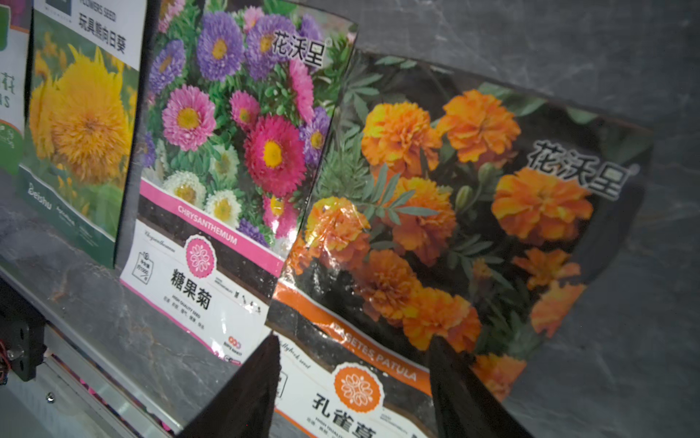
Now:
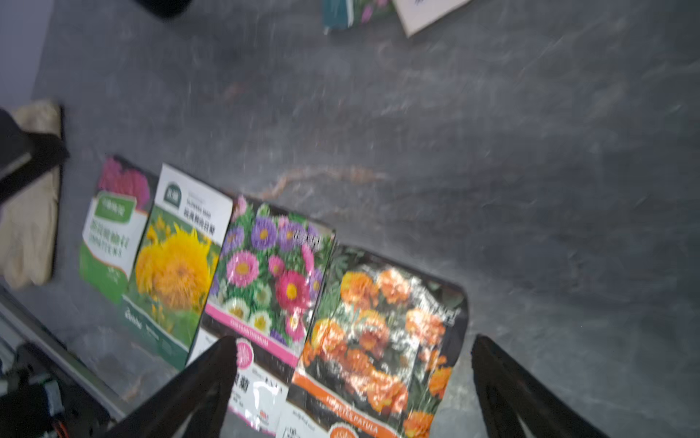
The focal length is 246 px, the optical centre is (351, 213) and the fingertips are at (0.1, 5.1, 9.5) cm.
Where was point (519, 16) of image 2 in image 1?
out of view
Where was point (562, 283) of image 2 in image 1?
out of view
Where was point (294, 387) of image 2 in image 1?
[278, 306]
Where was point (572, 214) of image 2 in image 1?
out of view
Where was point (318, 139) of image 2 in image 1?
out of view
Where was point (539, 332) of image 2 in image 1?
out of view
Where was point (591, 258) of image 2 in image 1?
out of view
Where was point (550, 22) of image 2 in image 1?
out of view
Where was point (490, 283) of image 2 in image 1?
[685, 106]
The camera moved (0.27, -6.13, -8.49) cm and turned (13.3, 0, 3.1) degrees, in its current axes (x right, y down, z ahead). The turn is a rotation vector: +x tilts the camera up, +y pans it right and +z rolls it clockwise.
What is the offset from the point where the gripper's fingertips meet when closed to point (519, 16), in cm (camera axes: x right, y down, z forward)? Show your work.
Match in image 1: out of view, so can't triangulate
Depth: about 17.0 cm
Right of the camera: about 11.7 cm
Down from the camera: about -12.7 cm
Offset = (right, down, depth) - fingertips = (11.7, -12.7, 17.0) - (0.1, 5.1, 9.5) = (11.6, -17.8, 7.5) cm
Between the fingers? no
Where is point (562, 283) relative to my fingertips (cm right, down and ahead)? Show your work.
Match in image 1: out of view, so can't triangulate
Depth: about 15.3 cm
Right of the camera: about 13.2 cm
Down from the camera: about 4.1 cm
Offset = (right, down, depth) - fingertips = (13.2, 4.1, 15.3) - (0.1, 5.1, 9.5) = (13.1, -1.0, 5.8) cm
Between the fingers? no
